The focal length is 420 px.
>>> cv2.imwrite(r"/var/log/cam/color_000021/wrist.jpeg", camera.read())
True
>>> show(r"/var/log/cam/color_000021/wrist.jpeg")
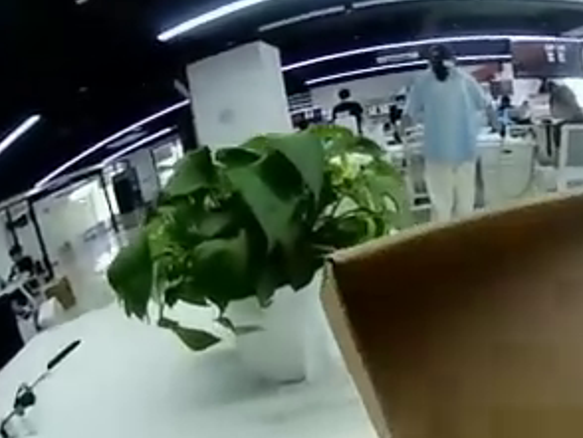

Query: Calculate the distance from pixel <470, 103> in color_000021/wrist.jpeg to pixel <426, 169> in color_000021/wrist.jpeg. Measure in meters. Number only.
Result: 0.52
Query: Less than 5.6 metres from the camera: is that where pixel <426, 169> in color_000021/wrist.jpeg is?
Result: yes
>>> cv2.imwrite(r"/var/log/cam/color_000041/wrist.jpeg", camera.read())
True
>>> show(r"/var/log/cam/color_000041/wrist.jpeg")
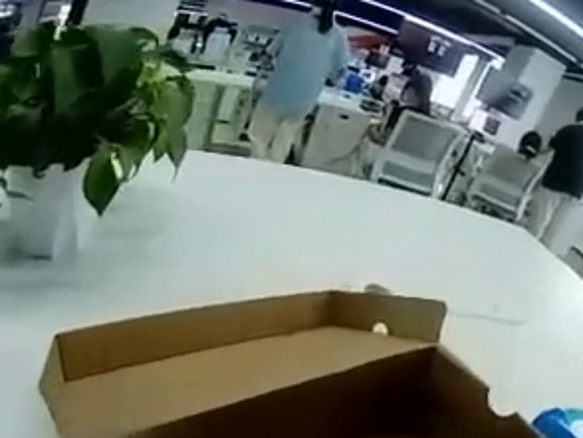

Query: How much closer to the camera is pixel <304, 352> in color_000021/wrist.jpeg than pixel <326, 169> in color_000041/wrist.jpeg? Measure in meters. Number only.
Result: 2.66
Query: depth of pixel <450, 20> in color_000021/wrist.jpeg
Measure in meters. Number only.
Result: 5.12
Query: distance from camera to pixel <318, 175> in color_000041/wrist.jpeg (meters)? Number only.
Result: 1.06
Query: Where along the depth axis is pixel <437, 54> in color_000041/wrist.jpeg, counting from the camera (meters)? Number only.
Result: 2.99
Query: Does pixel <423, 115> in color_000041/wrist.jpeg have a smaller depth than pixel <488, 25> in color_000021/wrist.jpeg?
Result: yes
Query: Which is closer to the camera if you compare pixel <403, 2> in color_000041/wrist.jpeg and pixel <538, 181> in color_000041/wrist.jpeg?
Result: pixel <538, 181> in color_000041/wrist.jpeg
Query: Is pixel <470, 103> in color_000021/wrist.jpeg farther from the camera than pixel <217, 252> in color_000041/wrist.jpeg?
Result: yes
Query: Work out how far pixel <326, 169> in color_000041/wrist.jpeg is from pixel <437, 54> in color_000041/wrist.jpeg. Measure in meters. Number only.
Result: 1.24
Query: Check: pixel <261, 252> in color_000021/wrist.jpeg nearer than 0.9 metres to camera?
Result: yes
